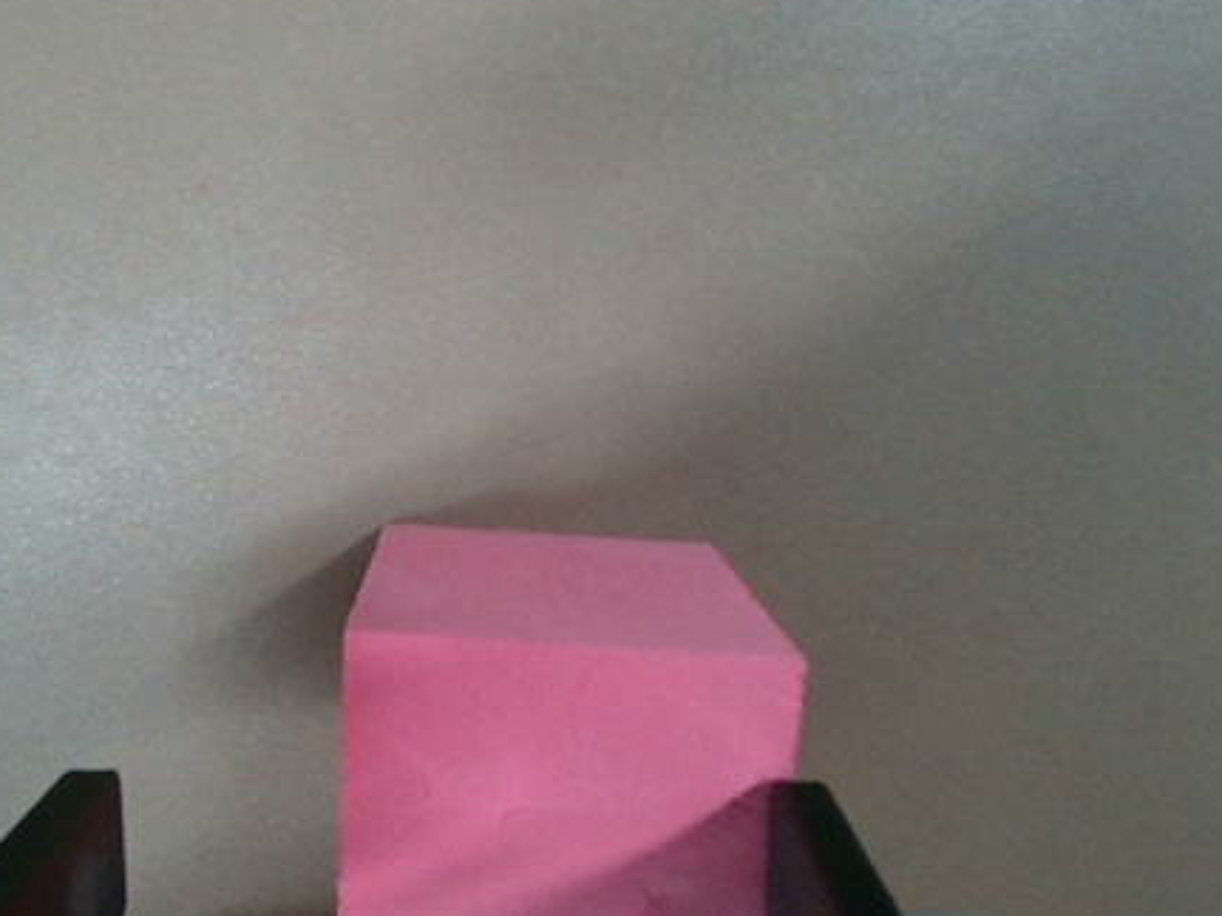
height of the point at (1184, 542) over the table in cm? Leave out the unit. 0.0
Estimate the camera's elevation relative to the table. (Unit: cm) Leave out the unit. 19.4
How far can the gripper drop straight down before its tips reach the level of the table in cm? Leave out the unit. 4.1
